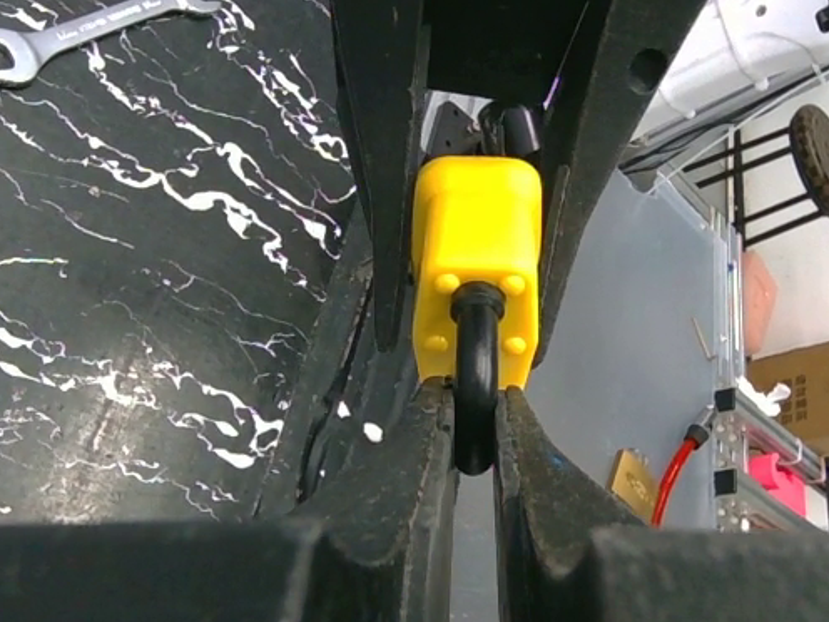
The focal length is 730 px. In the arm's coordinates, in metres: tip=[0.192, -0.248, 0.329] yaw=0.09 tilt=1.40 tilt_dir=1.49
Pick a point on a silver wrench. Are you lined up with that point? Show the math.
Silver wrench: at (32, 45)
Spot straight below the gripper: (17, 541)
Gap right in the picture ≈ -0.065 m, after correcting for the viewing angle (in raw pixels, the point is right of the landing spot)
Gap up in the picture ≈ 0.267 m
Picture right, in the arm's axes = (cos(yaw), sin(yaw)) = (cos(0.09), sin(0.09)) = (0.996, 0.090)
Picture up, in the arm's axes = (-sin(yaw), cos(yaw)) = (-0.090, 0.996)
Move = gap right × picture right + gap up × picture up = -0.065 × (0.996, 0.090) + 0.267 × (-0.090, 0.996) = (-0.089, 0.260) m
New position = tip + move = (0.192, -0.248) + (-0.089, 0.260) = (0.103, 0.012) m
Length of the move = √((-0.089)² + 0.260²) = 0.275 m
Lined up (within 0.02 m)? 0.275 ≥ 0.02, so no
